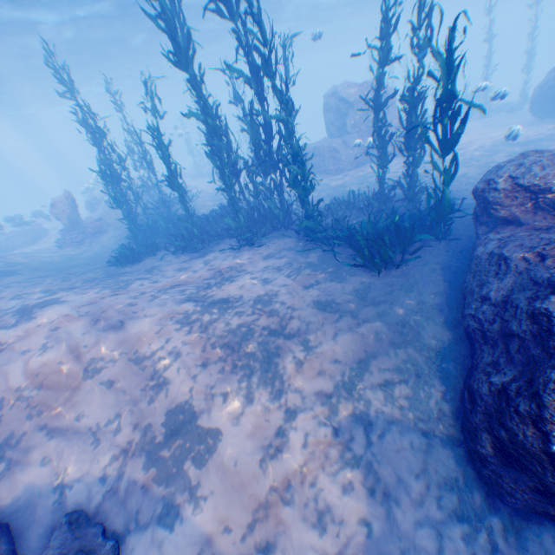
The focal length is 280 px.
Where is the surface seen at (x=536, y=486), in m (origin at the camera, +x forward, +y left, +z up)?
(3.21, -2.99, -2.42)

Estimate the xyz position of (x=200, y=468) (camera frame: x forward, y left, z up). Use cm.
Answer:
(420, 116, -289)

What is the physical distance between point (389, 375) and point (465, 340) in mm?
1521

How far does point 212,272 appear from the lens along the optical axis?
28.1 ft

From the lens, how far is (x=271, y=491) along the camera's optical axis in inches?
153

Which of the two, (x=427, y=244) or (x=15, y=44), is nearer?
(x=427, y=244)

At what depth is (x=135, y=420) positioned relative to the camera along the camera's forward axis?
4.77m

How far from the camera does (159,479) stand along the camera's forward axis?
4203 millimetres

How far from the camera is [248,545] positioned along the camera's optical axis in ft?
11.7

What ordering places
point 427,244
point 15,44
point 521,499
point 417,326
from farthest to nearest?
1. point 15,44
2. point 427,244
3. point 417,326
4. point 521,499

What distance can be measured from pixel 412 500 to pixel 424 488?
0.23 metres

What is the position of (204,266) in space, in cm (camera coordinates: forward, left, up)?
(925, 244, 36)

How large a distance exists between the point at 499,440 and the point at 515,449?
175 mm

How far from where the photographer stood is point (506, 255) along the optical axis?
4.75 meters

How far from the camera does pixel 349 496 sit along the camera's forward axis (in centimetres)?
375

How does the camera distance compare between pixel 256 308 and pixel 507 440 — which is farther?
pixel 256 308

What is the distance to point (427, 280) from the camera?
6.07 metres

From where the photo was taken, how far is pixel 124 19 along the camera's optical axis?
20781mm

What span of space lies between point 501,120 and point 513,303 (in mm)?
23429

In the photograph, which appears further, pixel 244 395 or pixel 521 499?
pixel 244 395

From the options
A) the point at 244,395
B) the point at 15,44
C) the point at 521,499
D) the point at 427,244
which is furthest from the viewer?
the point at 15,44

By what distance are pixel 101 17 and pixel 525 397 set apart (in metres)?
30.0

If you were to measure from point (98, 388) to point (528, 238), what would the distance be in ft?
26.6
